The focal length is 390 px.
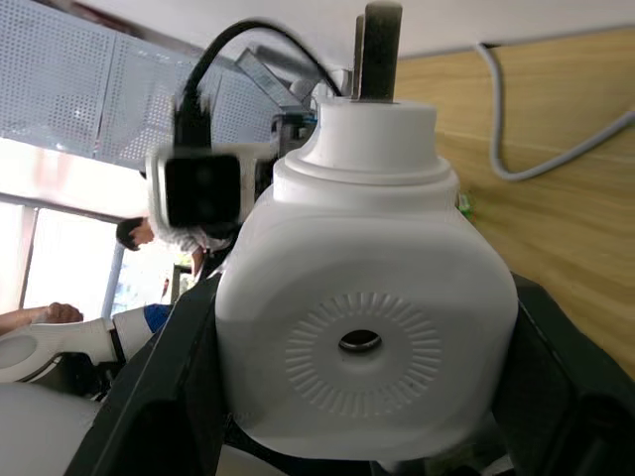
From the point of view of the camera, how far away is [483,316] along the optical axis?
69 millimetres

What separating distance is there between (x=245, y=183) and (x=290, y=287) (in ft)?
0.518

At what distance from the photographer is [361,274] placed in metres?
0.067

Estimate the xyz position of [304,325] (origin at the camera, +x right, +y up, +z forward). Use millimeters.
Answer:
(-2, -17, 71)

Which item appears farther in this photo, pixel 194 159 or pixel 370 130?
pixel 194 159

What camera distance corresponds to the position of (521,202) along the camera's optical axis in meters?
0.389

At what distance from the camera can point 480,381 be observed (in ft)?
0.249

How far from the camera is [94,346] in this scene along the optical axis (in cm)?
34.4

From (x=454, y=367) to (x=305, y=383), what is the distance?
0.096 feet

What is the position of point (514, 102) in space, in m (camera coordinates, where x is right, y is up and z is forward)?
(0.207, 0.138, 0.404)

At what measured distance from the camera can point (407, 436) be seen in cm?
8.2

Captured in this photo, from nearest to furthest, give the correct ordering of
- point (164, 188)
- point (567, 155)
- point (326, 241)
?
point (326, 241) → point (164, 188) → point (567, 155)

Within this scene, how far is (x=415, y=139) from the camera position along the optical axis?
0.069m

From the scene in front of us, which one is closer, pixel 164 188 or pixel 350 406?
pixel 350 406

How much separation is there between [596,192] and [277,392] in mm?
353

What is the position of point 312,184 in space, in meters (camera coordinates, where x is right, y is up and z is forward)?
(-0.001, 0.009, 0.071)

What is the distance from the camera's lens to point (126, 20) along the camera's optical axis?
3.199 ft

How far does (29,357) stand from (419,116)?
1.235 ft

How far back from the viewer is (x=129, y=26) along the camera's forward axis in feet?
3.241

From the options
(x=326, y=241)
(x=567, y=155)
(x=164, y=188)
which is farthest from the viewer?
(x=567, y=155)

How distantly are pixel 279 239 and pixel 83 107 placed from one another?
1192 millimetres
